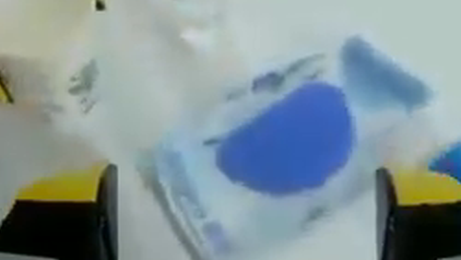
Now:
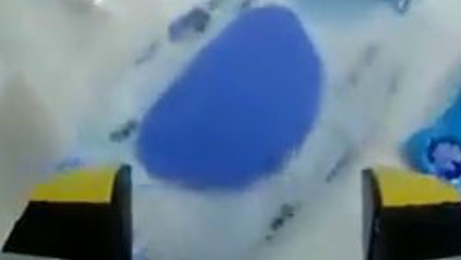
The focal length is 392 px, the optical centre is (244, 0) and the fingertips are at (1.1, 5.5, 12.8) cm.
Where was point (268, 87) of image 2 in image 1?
[318, 137]
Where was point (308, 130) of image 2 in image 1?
[339, 169]
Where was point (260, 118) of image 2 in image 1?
[307, 156]
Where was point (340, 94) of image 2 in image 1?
[363, 153]
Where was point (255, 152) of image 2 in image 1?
[300, 175]
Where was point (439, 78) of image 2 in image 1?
[421, 157]
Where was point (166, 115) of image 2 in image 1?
[243, 139]
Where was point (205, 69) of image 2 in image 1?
[275, 115]
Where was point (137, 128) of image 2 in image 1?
[220, 142]
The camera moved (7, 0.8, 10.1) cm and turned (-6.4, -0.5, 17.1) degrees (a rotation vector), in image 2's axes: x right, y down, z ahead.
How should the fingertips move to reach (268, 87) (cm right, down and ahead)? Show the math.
In image 1: (318, 137)
Lens distortion: too large to triangulate
Estimated depth ~ 18.6 cm
Right of the camera = (x - centre x) * depth / focal length = (268 - 244) * 18.6 / 392 = 1.1 cm
Down from the camera = (y - centre y) * depth / focal length = (87 - 0) * 18.6 / 392 = 4.1 cm
Offset = (right, down, depth) - fingertips = (1.1, 4.1, 18.6) - (1.1, 5.5, 12.8) = (0.0, -1.4, 5.8) cm
If I closed now, would that point be between the fingertips? no
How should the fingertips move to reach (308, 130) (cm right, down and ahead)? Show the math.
In image 1: (339, 169)
Lens distortion: too large to triangulate
Estimated depth ~ 16.8 cm
Right of the camera ~ 2.9 cm
Down from the camera ~ 5.9 cm
Offset = (right, down, depth) - fingertips = (2.9, 5.9, 16.8) - (1.1, 5.5, 12.8) = (1.8, 0.4, 4.0) cm
If I closed now, would that point be between the fingertips? no
